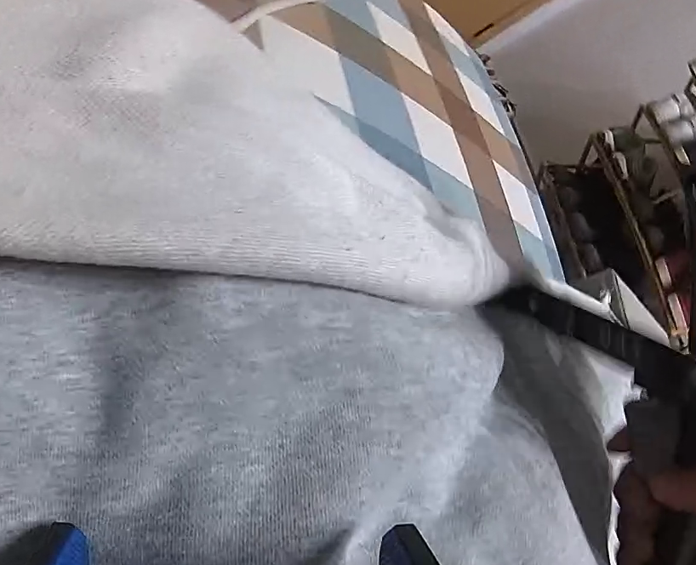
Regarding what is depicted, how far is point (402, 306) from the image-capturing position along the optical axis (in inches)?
8.45

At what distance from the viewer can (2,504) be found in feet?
0.284

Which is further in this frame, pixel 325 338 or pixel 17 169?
pixel 325 338

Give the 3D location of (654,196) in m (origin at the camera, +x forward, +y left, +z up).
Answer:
(1.343, -0.898, 0.294)

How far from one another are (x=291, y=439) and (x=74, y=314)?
0.070 m

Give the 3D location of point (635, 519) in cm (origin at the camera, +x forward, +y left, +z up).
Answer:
(23.4, -16.2, -11.2)

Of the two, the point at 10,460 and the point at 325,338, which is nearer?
the point at 10,460

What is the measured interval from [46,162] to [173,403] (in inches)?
2.84

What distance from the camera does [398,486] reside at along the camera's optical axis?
0.542 ft

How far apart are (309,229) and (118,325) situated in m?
0.071

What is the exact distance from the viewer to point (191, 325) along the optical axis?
14.4cm

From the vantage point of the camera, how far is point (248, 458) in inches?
5.30

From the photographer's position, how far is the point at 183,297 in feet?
0.483

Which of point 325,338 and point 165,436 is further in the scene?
point 325,338

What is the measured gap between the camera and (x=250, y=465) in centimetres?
13.4

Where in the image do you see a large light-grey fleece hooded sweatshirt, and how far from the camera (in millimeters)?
(63, 433), 105 millimeters

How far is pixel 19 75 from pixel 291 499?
14.7 centimetres

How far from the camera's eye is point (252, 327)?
158mm
